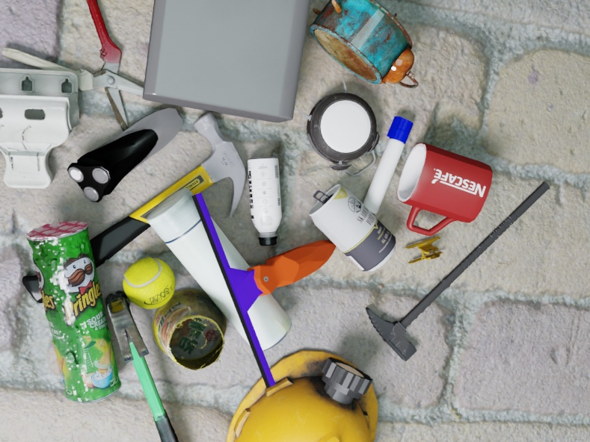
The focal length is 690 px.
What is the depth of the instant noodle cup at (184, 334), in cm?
87.4
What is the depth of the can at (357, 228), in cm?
91.6
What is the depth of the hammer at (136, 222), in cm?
88.7
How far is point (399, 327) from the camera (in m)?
0.970
